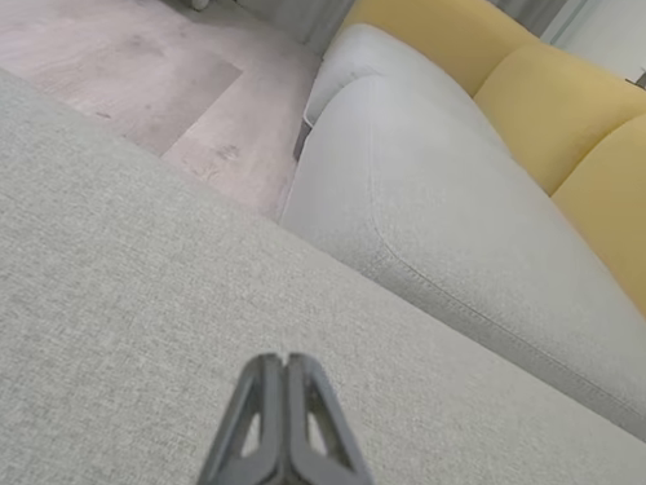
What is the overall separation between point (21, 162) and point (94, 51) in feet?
4.795

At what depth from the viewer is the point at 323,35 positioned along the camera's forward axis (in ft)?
11.711

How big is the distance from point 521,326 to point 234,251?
1.367ft

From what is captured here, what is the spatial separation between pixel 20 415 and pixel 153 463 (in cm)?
4.1

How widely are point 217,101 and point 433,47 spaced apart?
1.211 m

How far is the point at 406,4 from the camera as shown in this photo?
2700 mm

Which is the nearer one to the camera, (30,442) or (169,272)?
(30,442)

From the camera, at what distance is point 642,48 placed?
8.004 feet

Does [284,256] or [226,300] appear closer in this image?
[226,300]

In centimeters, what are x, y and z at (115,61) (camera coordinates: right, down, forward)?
(-53.1, -45.9, 164.1)

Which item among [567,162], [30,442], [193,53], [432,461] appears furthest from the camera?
[193,53]

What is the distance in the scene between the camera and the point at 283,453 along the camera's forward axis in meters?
0.079

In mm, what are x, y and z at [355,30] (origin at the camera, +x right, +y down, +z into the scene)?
(115, -783, 2483)

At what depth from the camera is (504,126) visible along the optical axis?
7.274 feet

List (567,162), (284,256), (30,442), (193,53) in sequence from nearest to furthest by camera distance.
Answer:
(30,442) < (284,256) < (567,162) < (193,53)

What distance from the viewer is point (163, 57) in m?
1.916

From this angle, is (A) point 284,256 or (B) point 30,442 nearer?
(B) point 30,442

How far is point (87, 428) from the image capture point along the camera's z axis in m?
0.180

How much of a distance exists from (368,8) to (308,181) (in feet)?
6.255

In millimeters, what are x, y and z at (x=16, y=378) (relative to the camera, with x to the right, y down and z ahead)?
(-93, 40, 181)

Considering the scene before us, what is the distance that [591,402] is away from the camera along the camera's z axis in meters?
0.671

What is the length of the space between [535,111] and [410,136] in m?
1.144

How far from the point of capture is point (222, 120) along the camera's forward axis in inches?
69.14
